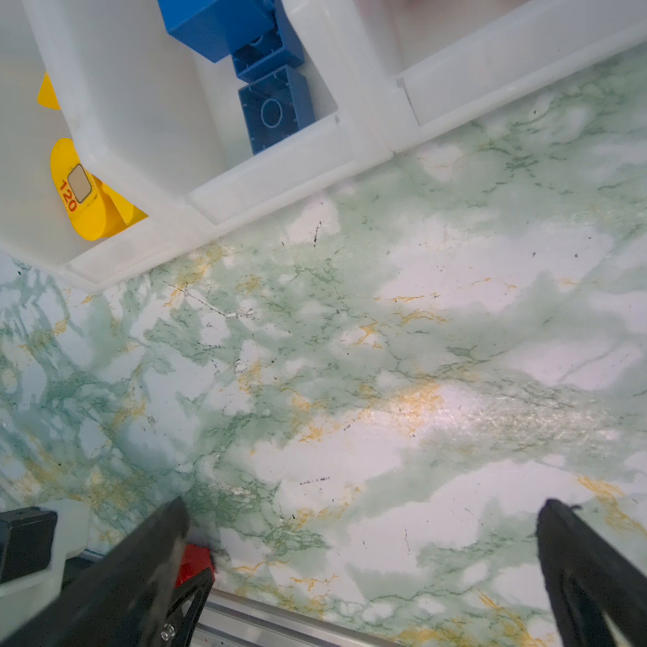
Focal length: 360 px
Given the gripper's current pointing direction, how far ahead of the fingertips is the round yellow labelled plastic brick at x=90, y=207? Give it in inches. 7.3in
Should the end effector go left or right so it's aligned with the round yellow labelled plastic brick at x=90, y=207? Left
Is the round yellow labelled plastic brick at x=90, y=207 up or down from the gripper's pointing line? Up
